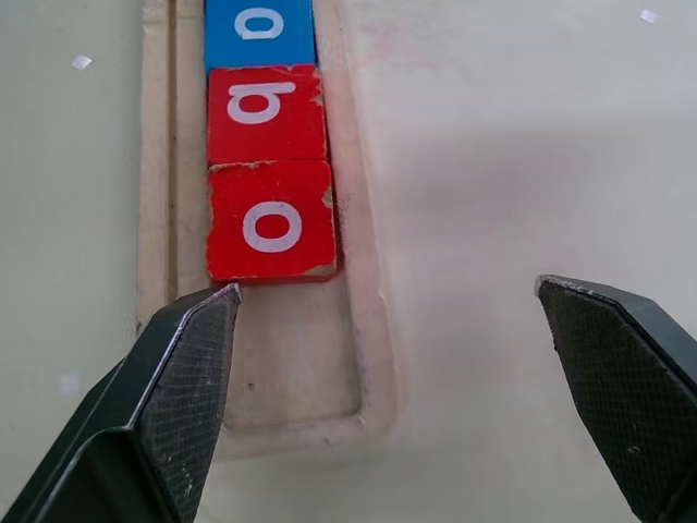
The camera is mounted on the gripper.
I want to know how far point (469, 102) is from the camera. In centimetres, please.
13.7 cm
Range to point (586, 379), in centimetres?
8.1 cm
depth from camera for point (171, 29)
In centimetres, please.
13.5 cm
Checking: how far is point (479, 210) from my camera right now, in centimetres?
12.5 cm
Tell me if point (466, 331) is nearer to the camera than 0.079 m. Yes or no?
No
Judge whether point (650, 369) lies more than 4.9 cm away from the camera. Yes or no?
Yes
